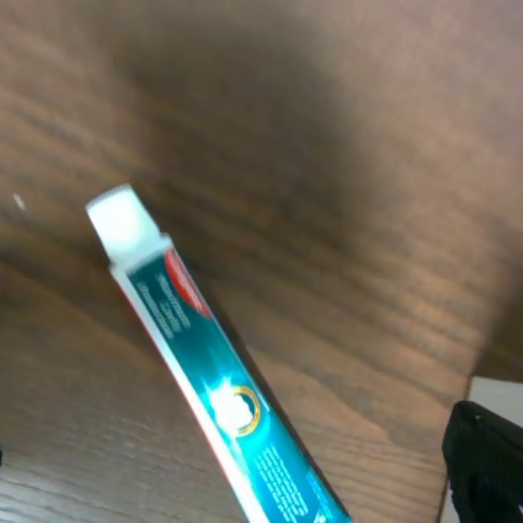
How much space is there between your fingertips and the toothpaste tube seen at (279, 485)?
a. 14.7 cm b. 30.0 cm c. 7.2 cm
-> c. 7.2 cm
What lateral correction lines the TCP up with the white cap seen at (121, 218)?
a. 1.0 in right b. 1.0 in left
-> b. 1.0 in left
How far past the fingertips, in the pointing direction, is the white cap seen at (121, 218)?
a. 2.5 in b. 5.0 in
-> a. 2.5 in
